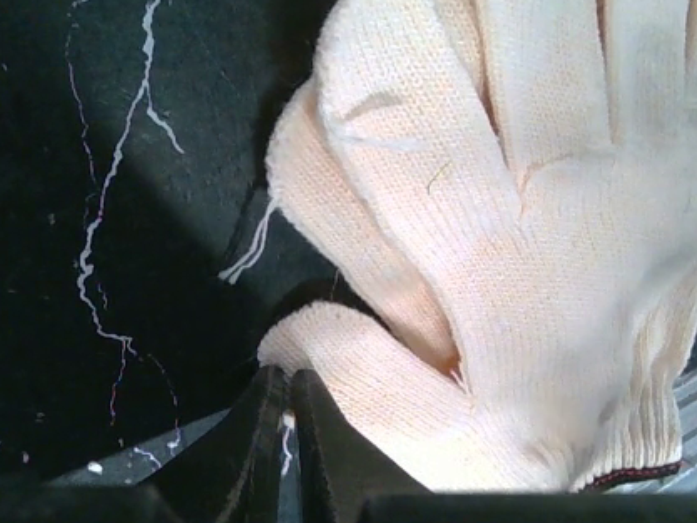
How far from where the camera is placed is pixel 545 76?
141mm

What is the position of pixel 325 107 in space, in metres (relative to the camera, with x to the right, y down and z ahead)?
(-0.004, -0.028, 0.121)

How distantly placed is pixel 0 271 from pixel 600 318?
0.468 ft

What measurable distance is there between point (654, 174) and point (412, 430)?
3.44 inches

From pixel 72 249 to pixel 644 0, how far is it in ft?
0.426

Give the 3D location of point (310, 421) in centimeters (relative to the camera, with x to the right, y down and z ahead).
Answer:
(-0.6, 2.6, 10.6)

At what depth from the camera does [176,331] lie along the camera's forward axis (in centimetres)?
12.9

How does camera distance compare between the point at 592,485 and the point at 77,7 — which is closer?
the point at 77,7

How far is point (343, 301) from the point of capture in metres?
0.152

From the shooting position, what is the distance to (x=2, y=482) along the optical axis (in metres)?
0.120

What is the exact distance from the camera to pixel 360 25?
0.118 m

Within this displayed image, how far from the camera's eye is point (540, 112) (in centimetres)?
14.5

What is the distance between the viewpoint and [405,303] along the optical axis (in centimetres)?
15.3

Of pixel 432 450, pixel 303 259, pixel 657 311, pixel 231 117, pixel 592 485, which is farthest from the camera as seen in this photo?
pixel 592 485

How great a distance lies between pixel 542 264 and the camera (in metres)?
0.158

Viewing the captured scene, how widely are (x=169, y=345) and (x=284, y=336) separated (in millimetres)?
26

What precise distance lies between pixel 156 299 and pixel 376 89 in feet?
0.188

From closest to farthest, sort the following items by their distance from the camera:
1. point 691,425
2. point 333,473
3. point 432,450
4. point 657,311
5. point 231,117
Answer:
1. point 333,473
2. point 231,117
3. point 432,450
4. point 657,311
5. point 691,425

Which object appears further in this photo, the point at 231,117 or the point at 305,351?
the point at 305,351

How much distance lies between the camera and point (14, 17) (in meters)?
0.091

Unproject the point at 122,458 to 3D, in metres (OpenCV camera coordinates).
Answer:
(-0.048, 0.042, 0.135)

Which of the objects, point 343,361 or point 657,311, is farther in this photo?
point 657,311
